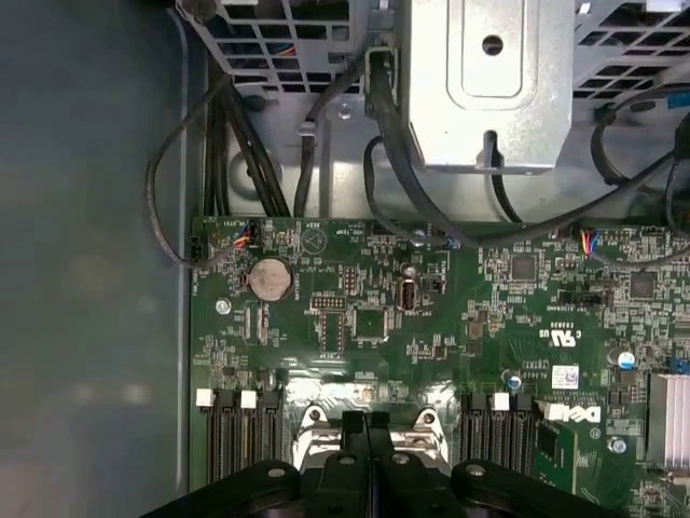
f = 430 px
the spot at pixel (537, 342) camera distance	0.208 m
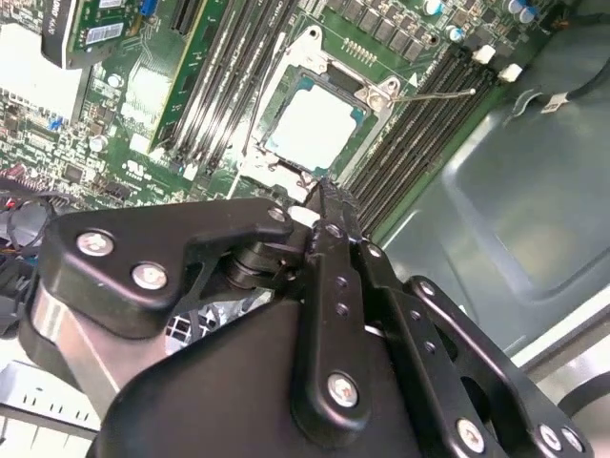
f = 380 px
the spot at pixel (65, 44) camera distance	0.157 m
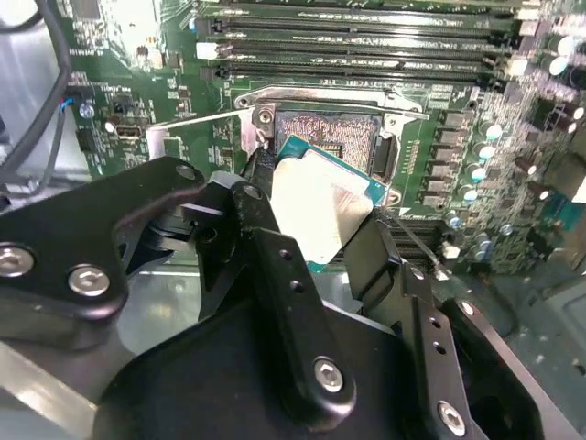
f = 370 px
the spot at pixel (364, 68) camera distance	0.187 m
